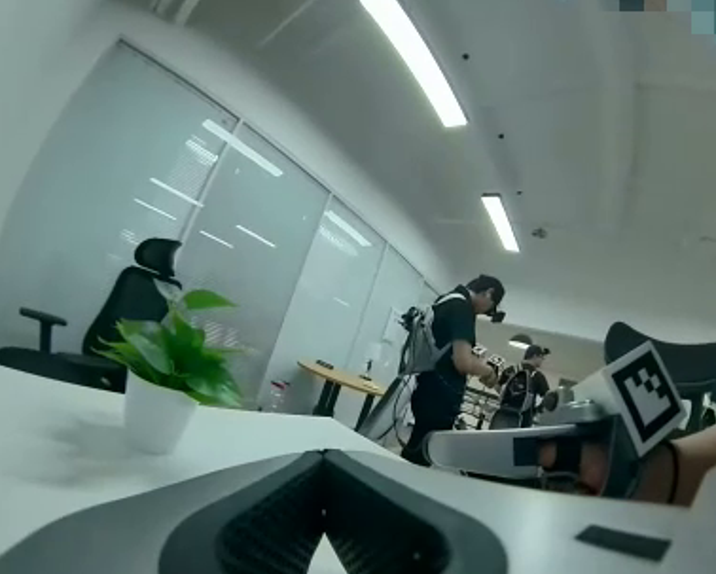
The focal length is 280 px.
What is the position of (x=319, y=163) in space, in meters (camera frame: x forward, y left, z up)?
(2.714, 0.360, 1.223)

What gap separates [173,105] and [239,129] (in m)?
0.557

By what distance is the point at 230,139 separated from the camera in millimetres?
2011

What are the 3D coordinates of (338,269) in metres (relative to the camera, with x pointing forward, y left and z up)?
(3.020, 0.207, 0.183)

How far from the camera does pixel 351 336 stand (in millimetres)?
3247

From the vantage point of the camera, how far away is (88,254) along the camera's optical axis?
52.34 inches

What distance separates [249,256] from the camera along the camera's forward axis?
7.343ft

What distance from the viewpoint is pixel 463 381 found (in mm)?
1434

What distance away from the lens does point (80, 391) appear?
0.313 metres

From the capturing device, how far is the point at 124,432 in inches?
11.03

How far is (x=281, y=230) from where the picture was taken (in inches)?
96.73

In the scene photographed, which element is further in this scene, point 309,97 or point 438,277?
point 438,277

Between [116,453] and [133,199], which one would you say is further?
[133,199]

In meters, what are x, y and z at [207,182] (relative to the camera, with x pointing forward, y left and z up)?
(1.905, 1.099, 0.803)

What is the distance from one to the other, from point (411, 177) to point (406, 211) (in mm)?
461

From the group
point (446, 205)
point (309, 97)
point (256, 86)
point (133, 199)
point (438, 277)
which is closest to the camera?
point (133, 199)

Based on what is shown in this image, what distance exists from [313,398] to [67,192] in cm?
279.1

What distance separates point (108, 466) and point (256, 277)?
2.192 metres

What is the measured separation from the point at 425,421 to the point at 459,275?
12.690 feet

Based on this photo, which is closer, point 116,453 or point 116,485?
point 116,485

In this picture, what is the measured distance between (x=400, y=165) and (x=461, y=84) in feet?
3.999

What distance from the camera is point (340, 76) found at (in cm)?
257.0

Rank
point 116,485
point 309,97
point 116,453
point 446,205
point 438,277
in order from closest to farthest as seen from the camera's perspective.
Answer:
1. point 116,485
2. point 116,453
3. point 309,97
4. point 446,205
5. point 438,277
